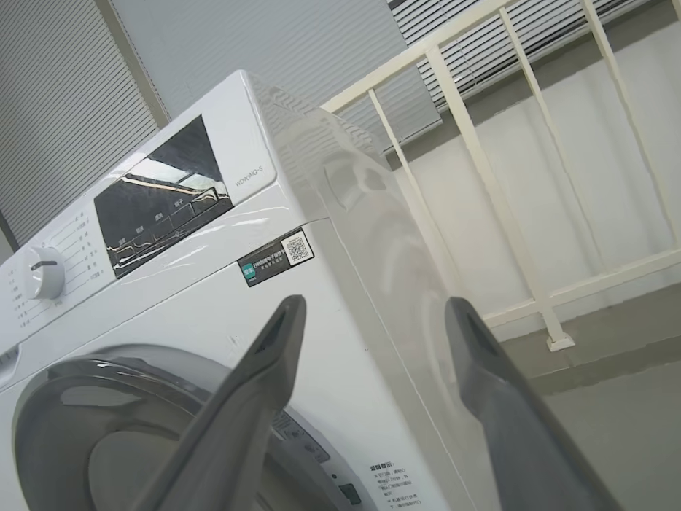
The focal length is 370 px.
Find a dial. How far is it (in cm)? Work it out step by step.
Position in the image: (44, 272)
Endpoints: (44, 247), (44, 299)
Size in pixels = 299 - 247 = 52 px
Actual size ≈ 5.0 cm
Distance from the camera = focal length · actual size / size in pixels = 370 · 5.0 / 52 = 35.6 cm
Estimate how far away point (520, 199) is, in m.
1.05
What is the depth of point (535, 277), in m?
1.04
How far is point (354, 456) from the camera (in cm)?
27.9
